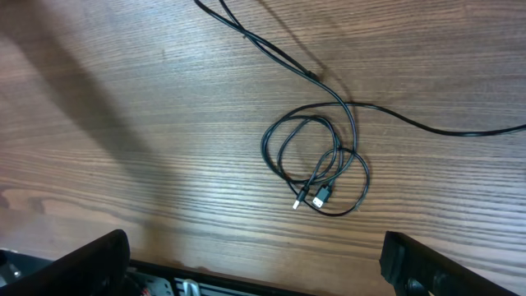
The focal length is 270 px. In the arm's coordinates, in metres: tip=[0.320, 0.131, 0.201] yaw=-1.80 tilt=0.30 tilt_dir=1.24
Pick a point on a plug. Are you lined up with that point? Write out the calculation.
Plug: pixel (324, 192)
Spot straight below the gripper: (320, 108)
Gap right in the image ≈ 0.014 m
Gap up in the image ≈ -0.103 m
Image right, in the arm's axes = (cos(yaw), sin(yaw)) = (cos(-1.80), sin(-1.80)) = (-0.227, -0.974)
Image up, in the arm's axes = (-sin(yaw), cos(yaw)) = (0.974, -0.227)
Move = gap right × image right + gap up × image up = 0.014 × (-0.227, -0.974) + (-0.103) × (0.974, -0.227) = (-0.103, 0.010) m
New position = tip + move = (0.320, 0.131) + (-0.103, 0.010) = (0.217, 0.141) m
Length of the move = √((-0.103)² + 0.010²) = 0.103 m
Lined up (within 0.02 m)? 0.103 ≥ 0.02, so no
